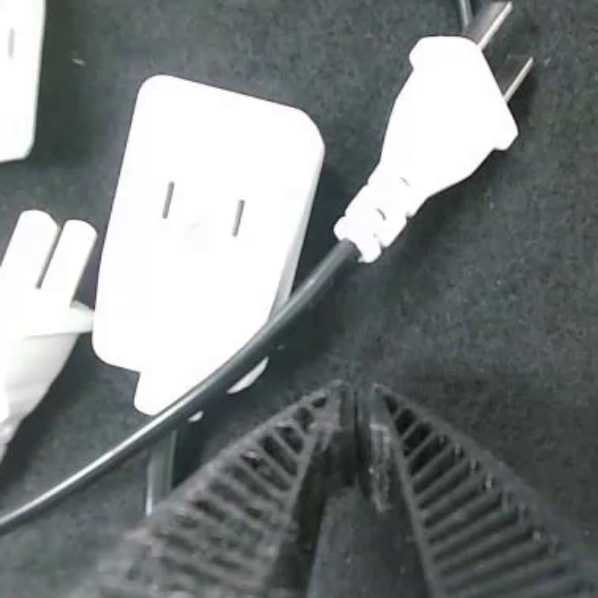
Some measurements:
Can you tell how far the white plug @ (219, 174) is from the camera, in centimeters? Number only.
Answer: 11.9
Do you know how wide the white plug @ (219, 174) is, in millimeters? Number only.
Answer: 31
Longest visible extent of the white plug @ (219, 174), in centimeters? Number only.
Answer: 5.4
